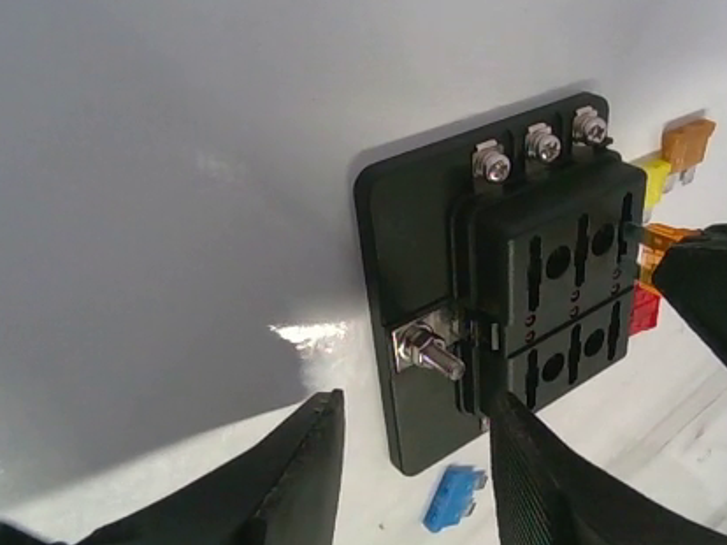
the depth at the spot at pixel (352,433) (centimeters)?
16.7 centimeters, roughly.
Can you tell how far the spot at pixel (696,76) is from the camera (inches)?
The depth is 7.4 inches.
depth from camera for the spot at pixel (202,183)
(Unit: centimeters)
The spot at pixel (202,183) sits about 12.2 centimeters away.
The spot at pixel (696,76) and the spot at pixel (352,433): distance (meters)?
It comes to 0.135 meters.
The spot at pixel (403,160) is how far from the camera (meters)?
About 0.140 meters from the camera.
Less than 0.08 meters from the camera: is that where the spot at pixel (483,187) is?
no
